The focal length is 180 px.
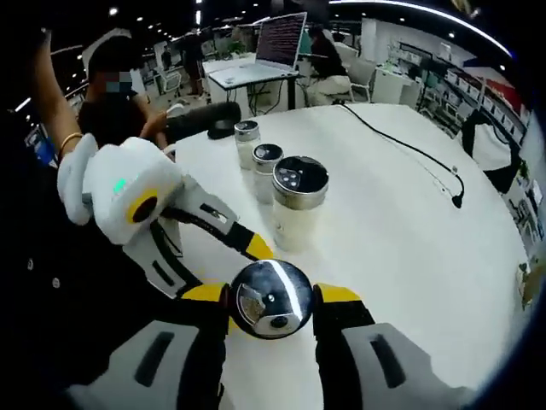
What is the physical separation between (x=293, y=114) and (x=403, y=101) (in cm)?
361.3

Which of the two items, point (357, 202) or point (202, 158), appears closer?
point (357, 202)

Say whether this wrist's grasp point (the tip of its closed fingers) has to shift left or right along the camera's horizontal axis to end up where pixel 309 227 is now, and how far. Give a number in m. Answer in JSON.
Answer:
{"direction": "right", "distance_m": 0.031}

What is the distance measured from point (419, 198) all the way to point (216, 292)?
41.5cm

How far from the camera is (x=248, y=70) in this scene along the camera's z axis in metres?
0.55

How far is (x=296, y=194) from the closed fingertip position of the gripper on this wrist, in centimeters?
7.0

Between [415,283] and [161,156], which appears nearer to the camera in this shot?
[161,156]

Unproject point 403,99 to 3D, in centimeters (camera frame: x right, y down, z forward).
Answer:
(258.7, -206.1, 234.3)

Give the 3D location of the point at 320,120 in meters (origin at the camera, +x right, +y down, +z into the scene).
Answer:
(0.151, -0.260, 0.494)

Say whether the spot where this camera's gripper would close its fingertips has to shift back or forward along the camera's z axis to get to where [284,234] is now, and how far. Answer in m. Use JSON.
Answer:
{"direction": "forward", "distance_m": 0.083}

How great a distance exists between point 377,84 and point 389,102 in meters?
0.42

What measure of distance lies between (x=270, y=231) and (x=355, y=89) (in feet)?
7.19

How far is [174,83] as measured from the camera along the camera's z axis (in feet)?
8.13

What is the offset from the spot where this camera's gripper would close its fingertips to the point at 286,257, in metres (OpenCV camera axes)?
(0.010, 0.017, 0.113)

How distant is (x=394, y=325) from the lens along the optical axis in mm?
160

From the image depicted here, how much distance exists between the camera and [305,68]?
1519 millimetres

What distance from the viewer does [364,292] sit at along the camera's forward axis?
0.655 ft

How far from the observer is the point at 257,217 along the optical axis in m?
0.28

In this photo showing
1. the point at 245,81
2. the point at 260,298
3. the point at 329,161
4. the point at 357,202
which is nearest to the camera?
the point at 260,298

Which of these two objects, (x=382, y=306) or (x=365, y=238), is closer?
(x=382, y=306)

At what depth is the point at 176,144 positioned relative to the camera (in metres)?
0.45

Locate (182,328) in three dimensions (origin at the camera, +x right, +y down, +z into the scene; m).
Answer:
(-0.034, 0.048, 0.052)

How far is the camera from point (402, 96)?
7.529 ft

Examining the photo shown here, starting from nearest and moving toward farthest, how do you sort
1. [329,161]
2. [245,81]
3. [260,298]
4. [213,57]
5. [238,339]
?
[260,298] → [238,339] → [329,161] → [245,81] → [213,57]

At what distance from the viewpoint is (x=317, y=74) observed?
1584 millimetres

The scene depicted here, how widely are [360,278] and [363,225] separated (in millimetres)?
89

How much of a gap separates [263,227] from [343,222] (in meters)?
0.13
